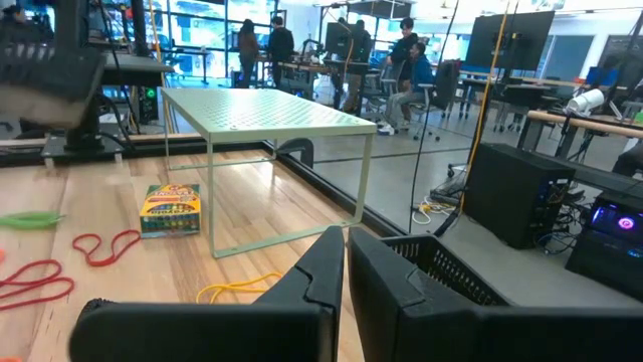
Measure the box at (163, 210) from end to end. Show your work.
Physical size: about 7.3 cm
Edge pixels: (140, 212), (199, 208)
Size in pixels = sqrt((199 - 140)^2 + (212 - 208)^2) = 59 px
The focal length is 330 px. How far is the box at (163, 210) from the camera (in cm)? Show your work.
Distance from the camera = focal length * physical size / size in pixels = 330 * 7.3 / 59 = 40.8 cm
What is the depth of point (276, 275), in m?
0.372
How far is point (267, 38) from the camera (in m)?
3.921
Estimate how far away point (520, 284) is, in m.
1.756
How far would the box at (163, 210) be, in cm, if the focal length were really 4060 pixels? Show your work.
Distance from the camera = focal length * physical size / size in pixels = 4060 * 7.3 / 59 = 502.3 cm
